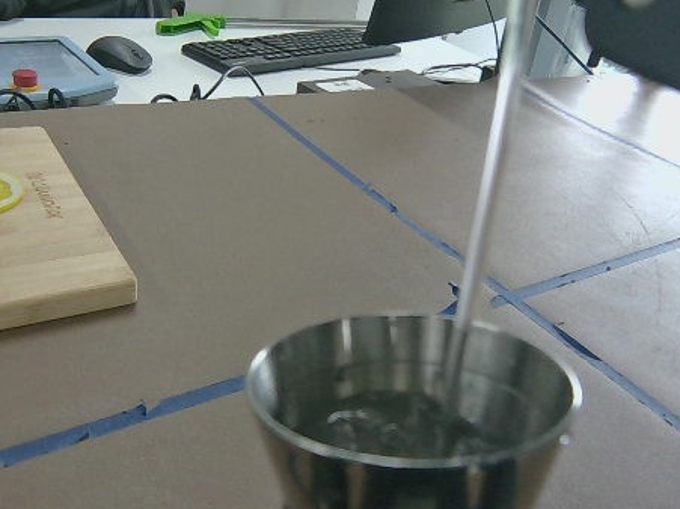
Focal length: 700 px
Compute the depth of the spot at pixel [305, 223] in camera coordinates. 54.1 centimeters
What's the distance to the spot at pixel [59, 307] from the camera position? 39.2 centimeters
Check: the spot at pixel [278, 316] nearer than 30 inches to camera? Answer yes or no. yes
